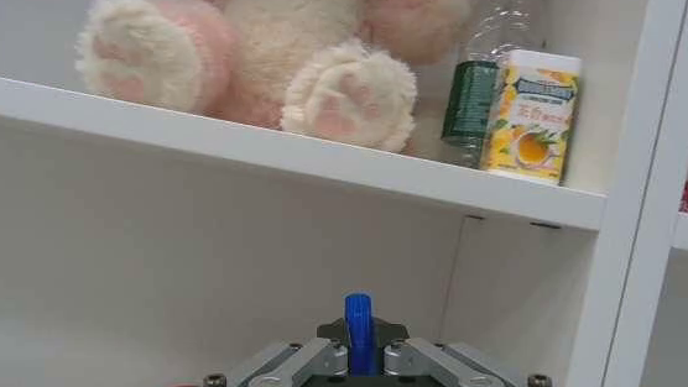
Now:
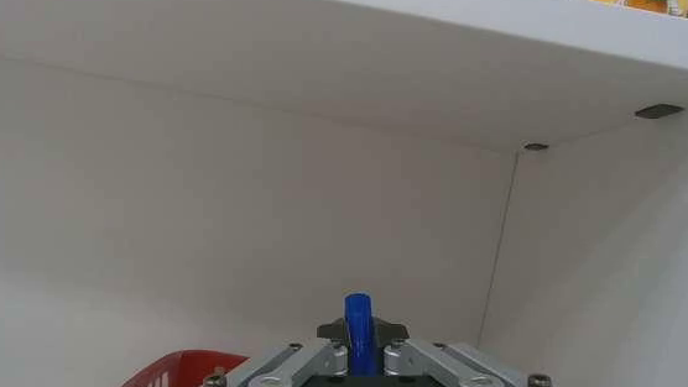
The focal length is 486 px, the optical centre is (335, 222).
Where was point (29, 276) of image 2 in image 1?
[39, 321]
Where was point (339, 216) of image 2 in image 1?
[311, 269]
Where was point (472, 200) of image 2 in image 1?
[425, 256]
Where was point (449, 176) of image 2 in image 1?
[406, 234]
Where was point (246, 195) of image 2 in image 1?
[230, 251]
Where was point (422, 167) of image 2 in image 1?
[382, 227]
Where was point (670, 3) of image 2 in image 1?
[550, 146]
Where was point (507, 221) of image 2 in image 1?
[455, 275]
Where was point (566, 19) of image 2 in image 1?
[456, 184]
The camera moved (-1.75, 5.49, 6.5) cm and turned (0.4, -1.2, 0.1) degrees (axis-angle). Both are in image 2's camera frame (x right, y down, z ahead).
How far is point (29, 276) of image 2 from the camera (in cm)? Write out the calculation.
Match in image 1: (39, 321)
Lens distortion: small
With the camera's turn undone = (39, 321) rotated by (-0.4, 1.2, -0.1) degrees = (53, 324)
Parallax in y = 324 - 276 = 48 px
Pixels from centre = 324 - 222 = 102 px
Depth = (focal length × move down - pixels from centre × move ahead) / parallax = (486 × 5.49 - 102 × 6.5) / 48 = (2668.14 - 663) / 48 = 2005.14 / 48 = 41.8 cm
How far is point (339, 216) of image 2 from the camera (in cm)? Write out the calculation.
Match in image 1: (311, 269)
Lens distortion: small
With the camera's turn undone = (311, 269) rotated by (-0.4, 1.2, -0.1) degrees = (321, 272)
Parallax in y = 272 - 216 = 56 px
Pixels from centre = 272 - 222 = 50 px
Depth = (focal length × move down - pixels from centre × move ahead) / parallax = (486 × 5.49 - 50 × 6.5) / 56 = (2668.14 - 325) / 56 = 2343.14 / 56 = 41.8 cm
